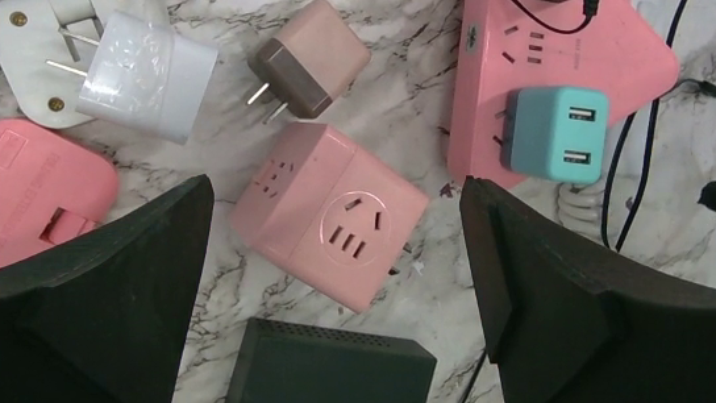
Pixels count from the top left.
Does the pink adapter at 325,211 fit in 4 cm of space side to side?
No

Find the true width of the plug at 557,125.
4.3 cm

